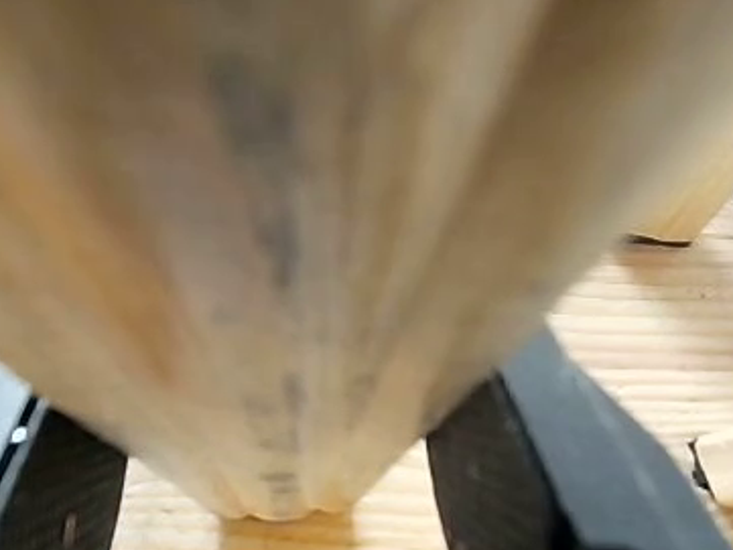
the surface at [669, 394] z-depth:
0.19 m.
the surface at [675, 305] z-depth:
0.21 m.
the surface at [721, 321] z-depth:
0.21 m.
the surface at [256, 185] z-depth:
0.04 m.
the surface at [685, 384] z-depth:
0.19 m.
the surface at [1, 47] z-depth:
0.03 m.
